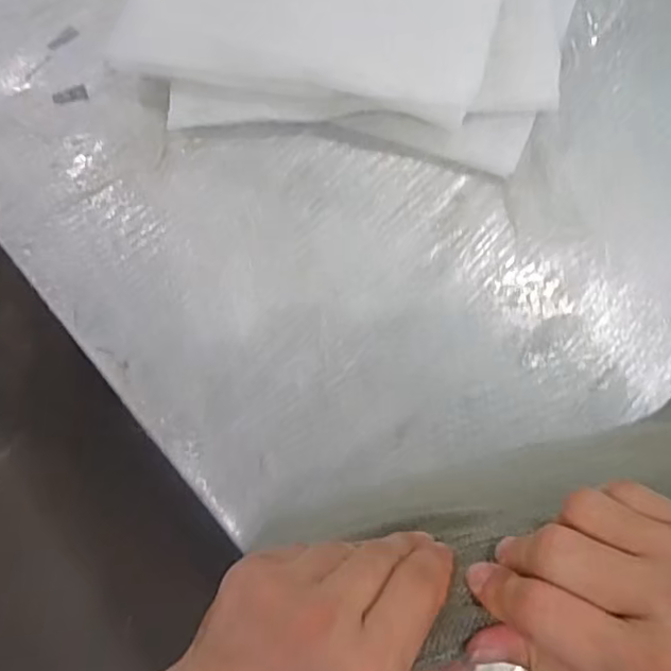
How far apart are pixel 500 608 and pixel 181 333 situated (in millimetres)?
571

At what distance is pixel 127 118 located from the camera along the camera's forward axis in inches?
32.35

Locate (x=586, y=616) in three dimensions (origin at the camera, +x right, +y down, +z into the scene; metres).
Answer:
(0.095, 0.104, 0.253)

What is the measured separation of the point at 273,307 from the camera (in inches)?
30.70

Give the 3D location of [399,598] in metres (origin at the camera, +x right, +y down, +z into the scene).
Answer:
(0.027, 0.112, 0.286)

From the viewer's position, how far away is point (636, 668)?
24.0 centimetres

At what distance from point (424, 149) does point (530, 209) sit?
0.532ft

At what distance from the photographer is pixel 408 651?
274 mm

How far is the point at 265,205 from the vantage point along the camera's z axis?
813mm

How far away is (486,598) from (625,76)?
78.5cm

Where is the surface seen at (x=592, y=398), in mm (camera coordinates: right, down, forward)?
(304, 66, 751)

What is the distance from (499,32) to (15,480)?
1.378m

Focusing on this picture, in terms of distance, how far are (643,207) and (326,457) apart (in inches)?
20.40

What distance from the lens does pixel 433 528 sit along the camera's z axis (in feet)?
1.207

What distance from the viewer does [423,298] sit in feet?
2.538

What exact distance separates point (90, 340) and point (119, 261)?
11.1cm

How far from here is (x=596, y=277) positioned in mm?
780

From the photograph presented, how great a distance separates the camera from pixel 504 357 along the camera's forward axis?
76.4 centimetres
